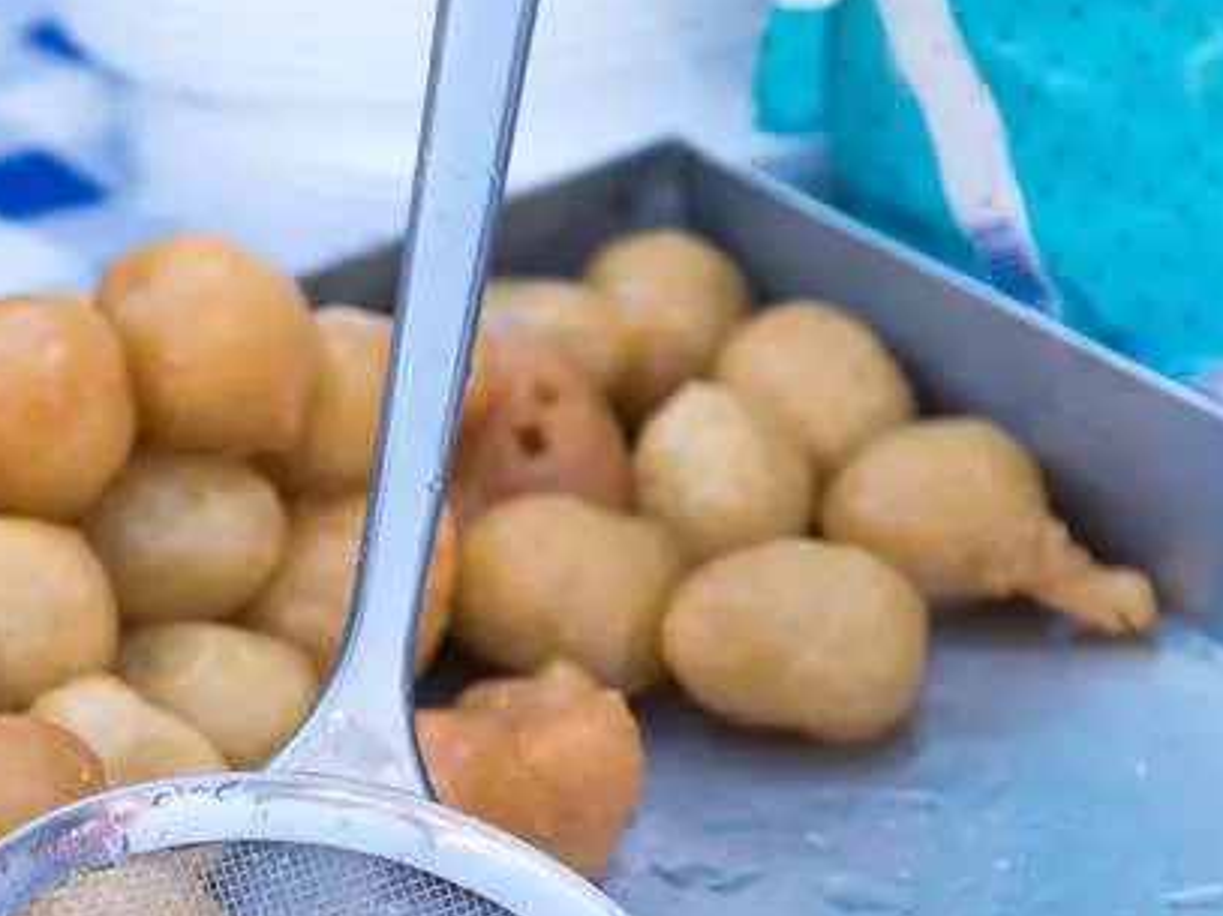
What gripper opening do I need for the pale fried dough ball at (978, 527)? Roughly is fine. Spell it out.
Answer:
Three centimetres
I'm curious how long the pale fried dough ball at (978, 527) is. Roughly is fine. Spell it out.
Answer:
Five centimetres
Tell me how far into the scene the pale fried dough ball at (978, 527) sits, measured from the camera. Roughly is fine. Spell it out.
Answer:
Eighty-three centimetres
